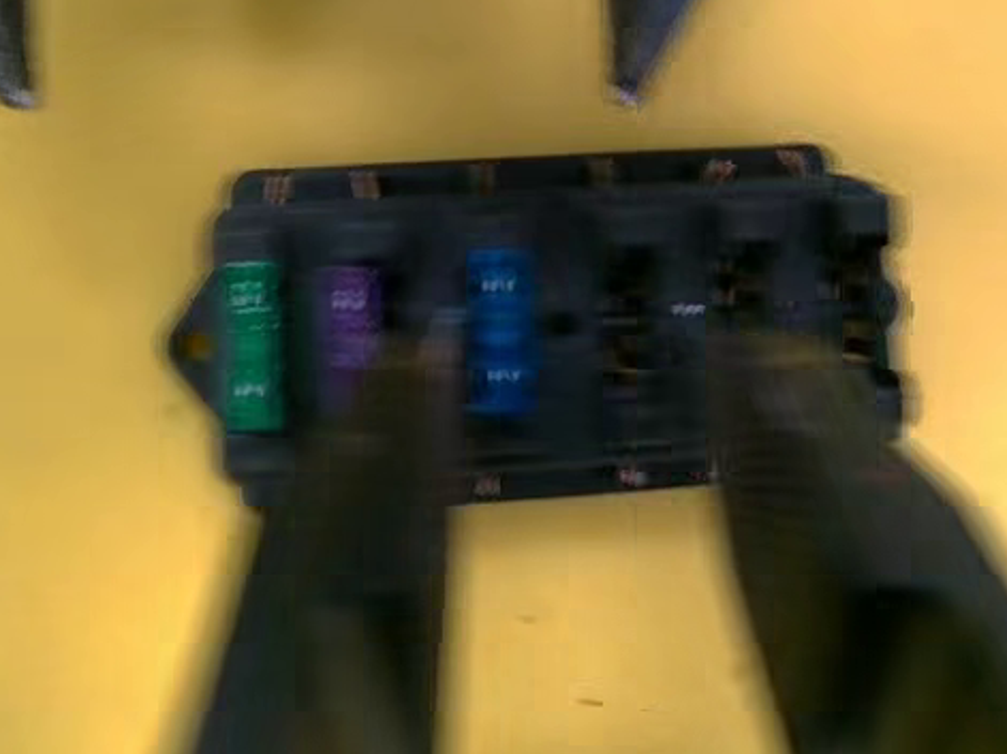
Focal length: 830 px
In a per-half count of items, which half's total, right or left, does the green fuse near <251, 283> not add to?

Right

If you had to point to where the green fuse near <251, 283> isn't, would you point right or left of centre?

Right

